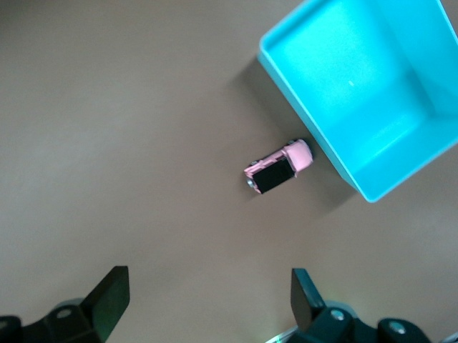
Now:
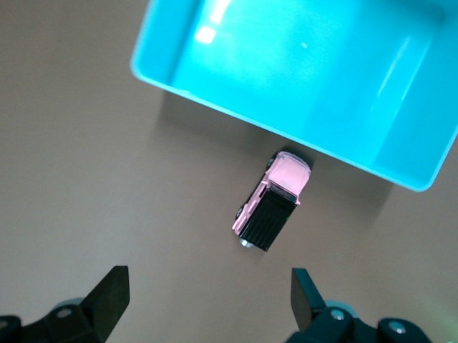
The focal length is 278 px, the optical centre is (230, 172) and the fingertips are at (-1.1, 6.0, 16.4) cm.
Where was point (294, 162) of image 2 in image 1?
[306, 150]
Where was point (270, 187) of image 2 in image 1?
[286, 157]
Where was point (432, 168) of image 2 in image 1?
[381, 192]
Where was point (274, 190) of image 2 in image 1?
[287, 160]
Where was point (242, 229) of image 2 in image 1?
[255, 173]
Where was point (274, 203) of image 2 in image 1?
[282, 168]
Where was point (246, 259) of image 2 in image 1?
[239, 196]
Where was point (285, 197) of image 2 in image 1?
[291, 168]
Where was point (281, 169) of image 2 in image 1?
[297, 150]
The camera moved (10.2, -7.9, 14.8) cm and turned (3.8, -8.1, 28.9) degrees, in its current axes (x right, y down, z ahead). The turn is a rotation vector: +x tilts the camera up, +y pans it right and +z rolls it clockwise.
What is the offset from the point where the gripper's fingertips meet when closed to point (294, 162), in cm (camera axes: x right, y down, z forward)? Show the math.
In image 1: (306, 150)
Lens distortion: small
With the camera's turn undone = (306, 150) rotated by (-3.8, 8.1, -28.9) degrees = (331, 122)
Shift in y = 122 − 162 = -40 px
Pixels from centre = 122 − 172 = -50 px
Depth = (focal length × move down − pixels from centre × move ahead) / shift = (278 × (-7.9) − (-50) × 14.8) / (-40) = (-2196.2 − (-740)) / (-40) = -1456.2 / (-40) = 36.4 cm
Right of the camera = (x − centre x) × depth / focal length = (294 − 230) × 36.4 / 278 = 8.4 cm
Down from the camera = (y − centre y) × depth / focal length = (162 − 172) × 36.4 / 278 = -1.3 cm
Offset = (right, down, depth) − fingertips = (8.4, -1.3, 36.4) − (-1.1, 6.0, 16.4) = (9.5, -7.3, 20.0) cm
If I closed now, would that point be between the fingertips? no
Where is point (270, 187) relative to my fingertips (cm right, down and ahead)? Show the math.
In image 1: (286, 157)
Lens distortion: small
With the camera's turn undone = (286, 157) rotated by (-3.8, 8.1, -28.9) degrees = (316, 139)
Shift in y = 139 − 187 = -48 px
Pixels from centre = 139 − 172 = -33 px
Depth = (focal length × move down − pixels from centre × move ahead) / shift = (278 × (-7.9) − (-33) × 14.8) / (-48) = (-2196.2 − (-488.4)) / (-48) = -1707.8 / (-48) = 35.6 cm
Right of the camera = (x − centre x) × depth / focal length = (270 − 230) × 35.6 / 278 = 5.1 cm
Down from the camera = (y − centre y) × depth / focal length = (187 − 172) × 35.6 / 278 = 1.9 cm
Offset = (right, down, depth) − fingertips = (5.1, 1.9, 35.6) − (-1.1, 6.0, 16.4) = (6.2, -4.1, 19.2) cm
If I closed now, would that point be between the fingertips? no
